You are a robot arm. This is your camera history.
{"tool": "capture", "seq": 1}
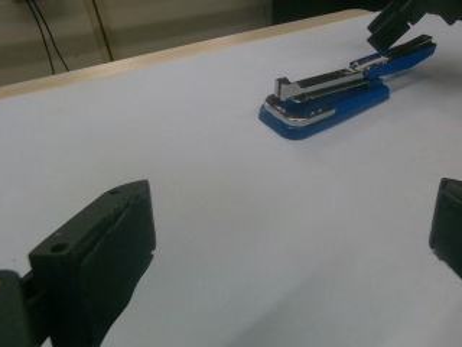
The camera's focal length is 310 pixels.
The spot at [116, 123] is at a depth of 29 cm.
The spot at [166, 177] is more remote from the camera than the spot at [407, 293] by 8 cm.
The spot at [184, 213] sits 21 cm from the camera.
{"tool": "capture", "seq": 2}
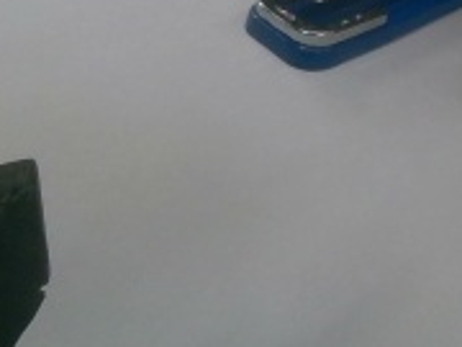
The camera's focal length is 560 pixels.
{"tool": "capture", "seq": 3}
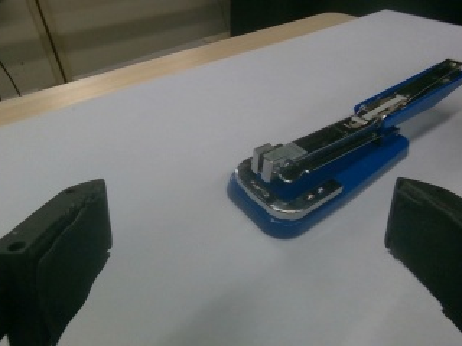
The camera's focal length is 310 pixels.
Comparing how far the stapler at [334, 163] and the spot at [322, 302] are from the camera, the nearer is the spot at [322, 302].
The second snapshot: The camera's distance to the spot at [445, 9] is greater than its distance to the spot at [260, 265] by 10 cm.
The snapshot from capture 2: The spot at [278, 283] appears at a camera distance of 17 cm.
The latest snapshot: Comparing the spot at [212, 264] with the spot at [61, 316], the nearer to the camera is the spot at [61, 316].
